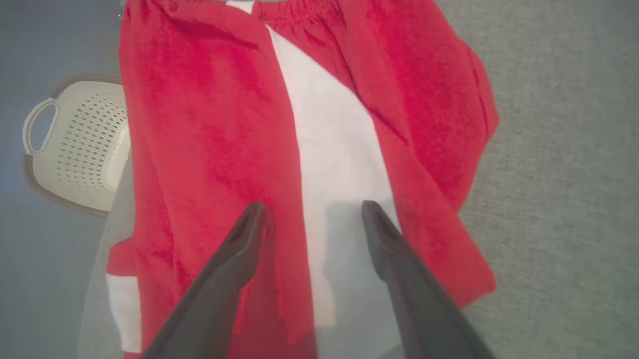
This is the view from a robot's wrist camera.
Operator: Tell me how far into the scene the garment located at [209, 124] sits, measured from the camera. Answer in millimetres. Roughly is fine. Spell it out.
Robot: one hundred fifty-one millimetres
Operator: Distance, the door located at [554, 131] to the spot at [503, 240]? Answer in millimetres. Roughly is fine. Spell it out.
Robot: can't see any door
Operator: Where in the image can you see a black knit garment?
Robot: no black knit garment visible
